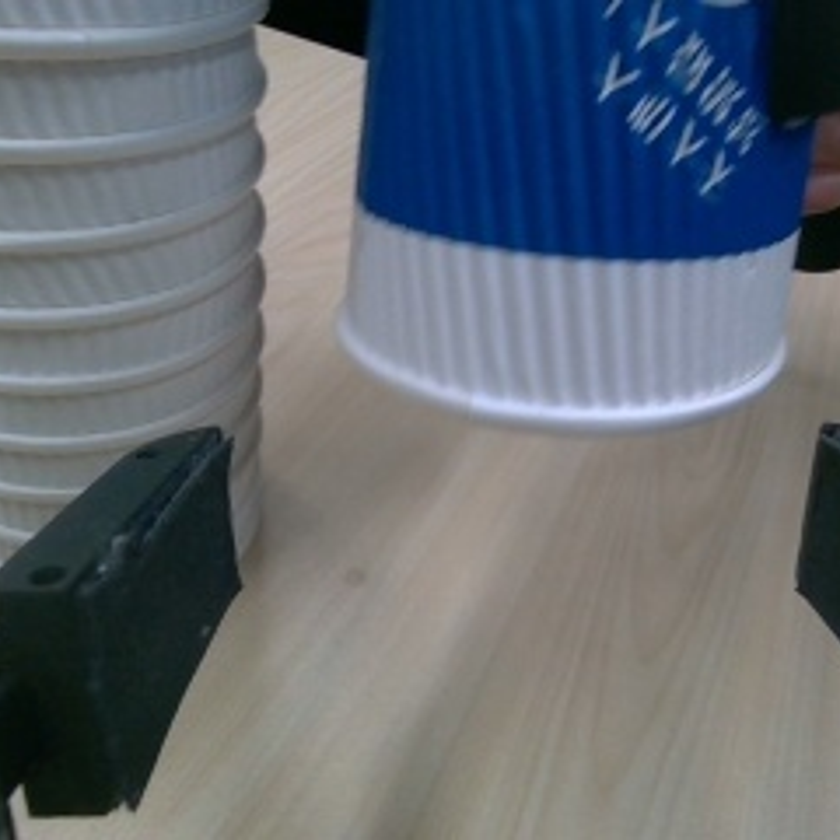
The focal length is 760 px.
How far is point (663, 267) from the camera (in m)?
0.096
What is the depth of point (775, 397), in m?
0.316
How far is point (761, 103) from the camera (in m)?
0.092
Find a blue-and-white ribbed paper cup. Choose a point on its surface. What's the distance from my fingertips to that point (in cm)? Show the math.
Where the fingertips would meet: at (509, 470), depth ~ 11.4 cm
Blue-and-white ribbed paper cup: at (582, 180), depth ~ 9.1 cm
Ahead = object depth - fingertip depth = 9.1 - 11.4 = -2.3 cm
Right of the fingertips ~ 0.7 cm
Down from the fingertips ~ -3.6 cm
Straight-line distance = sqrt(ahead**2 + right**2 + down**2) = sqrt((-2.3)**2 + 0.7**2 + (-3.6)**2) = 4.3 cm
